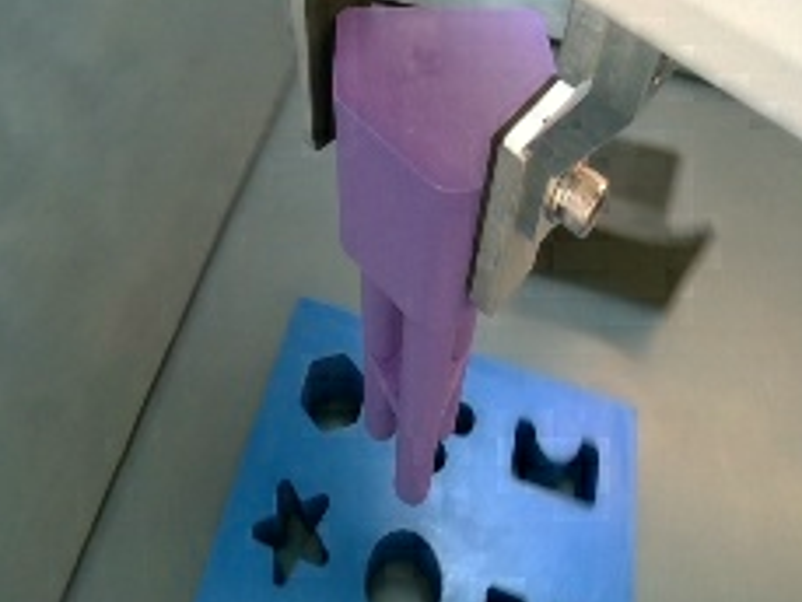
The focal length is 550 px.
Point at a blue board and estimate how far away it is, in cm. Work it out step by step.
Location: (516, 565)
Edge pixels: (222, 523), (632, 530)
Size in the image = sqrt((632 - 222)^2 + (530 - 523)^2) = 410 px
Actual size: about 23.5 cm
Distance = focal length * actual size / size in the image = 550 * 23.5 / 410 = 31.5 cm
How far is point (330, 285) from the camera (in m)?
0.445
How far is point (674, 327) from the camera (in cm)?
42.8
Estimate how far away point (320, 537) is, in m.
0.311
